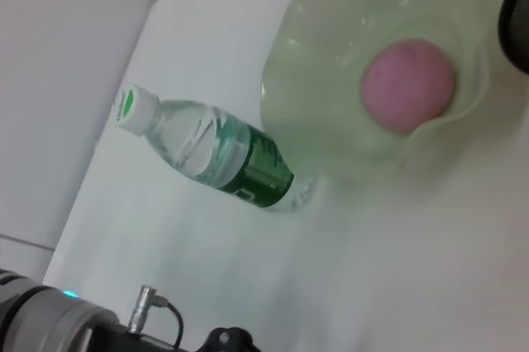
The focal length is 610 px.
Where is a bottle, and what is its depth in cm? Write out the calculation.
Location: (212, 154)
Edges: (198, 181), (228, 114)
Apparent size = √((228 − 198)² + (181 − 114)²) = 73 px
Real size ≈ 5.6 cm
Depth = focal length × real size ÷ apparent size = 610 × 5.6 ÷ 73 = 46.8 cm
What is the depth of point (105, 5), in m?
0.83
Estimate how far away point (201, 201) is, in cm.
63.1
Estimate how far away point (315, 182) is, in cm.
51.5
